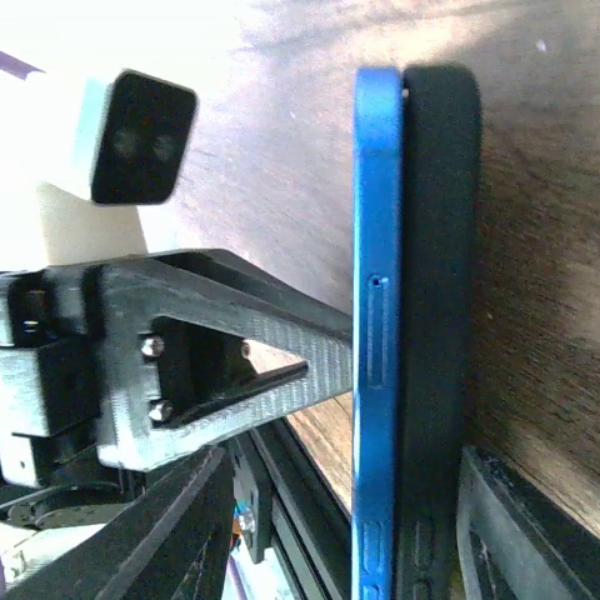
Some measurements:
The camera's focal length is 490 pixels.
left/right + up/down from the gripper axis to the black case at (439, 311)
[cm] No need to be exact.
right by 2 centimetres / up by 3 centimetres
Distance and direction, both horizontal and vertical, from the gripper's aim to the blue phone at (378, 311) in cm? No need to be exact.
right by 1 centimetre / up by 3 centimetres
